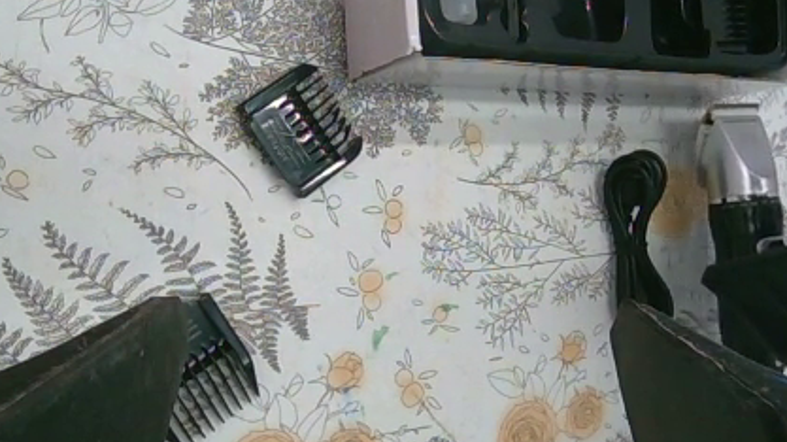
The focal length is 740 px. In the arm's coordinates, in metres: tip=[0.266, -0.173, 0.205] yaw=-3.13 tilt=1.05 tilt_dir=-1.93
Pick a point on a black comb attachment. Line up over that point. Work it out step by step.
Black comb attachment: at (297, 121)
Going straight down, the gripper lands at: (167, 296)
Error right in the image ≈ 0.050 m
Error up in the image ≈ 0.076 m
Image right, in the arm's axes = (cos(yaw), sin(yaw)) = (cos(-3.13), sin(-3.13)) = (-1.000, -0.012)
Image up, in the arm's axes = (-sin(yaw), cos(yaw)) = (0.012, -1.000)
Move = error right * image right + error up * image up = 0.050 * (-1.000, -0.012) + 0.076 * (0.012, -1.000) = (-0.049, -0.077) m
Target = tip + move = (0.266, -0.173) + (-0.049, -0.077) = (0.217, -0.250) m
Distance to move = sqrt((-0.049)^2 + (-0.077)^2) = 0.091 m
Lined up before moving (within 0.02 m)? 0.091 >= 0.02, so no
